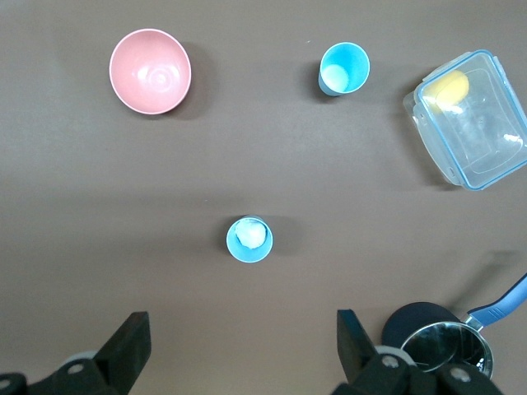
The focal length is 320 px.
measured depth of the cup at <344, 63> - 54.5 cm
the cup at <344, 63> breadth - 8.4 cm
